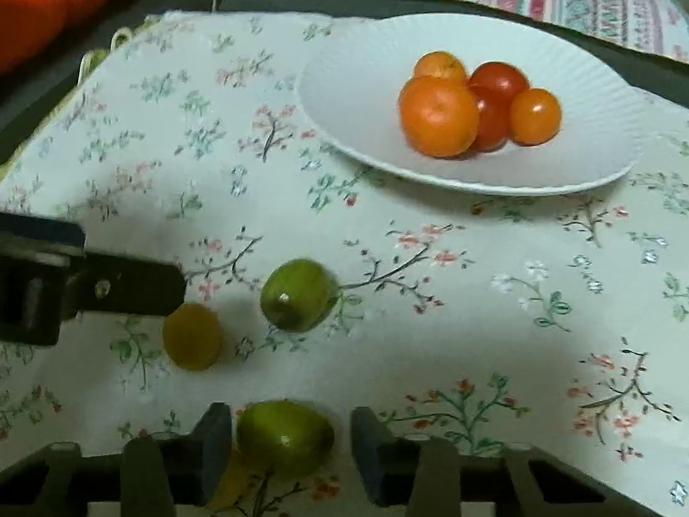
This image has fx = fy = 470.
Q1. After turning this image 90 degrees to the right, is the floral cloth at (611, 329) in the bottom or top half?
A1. bottom

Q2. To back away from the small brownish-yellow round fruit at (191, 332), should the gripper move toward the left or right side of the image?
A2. right

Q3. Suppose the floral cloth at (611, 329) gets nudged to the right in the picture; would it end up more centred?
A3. no

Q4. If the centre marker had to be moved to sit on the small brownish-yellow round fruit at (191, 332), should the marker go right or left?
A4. left

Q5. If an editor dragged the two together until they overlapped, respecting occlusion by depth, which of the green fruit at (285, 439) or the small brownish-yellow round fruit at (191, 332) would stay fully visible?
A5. the green fruit

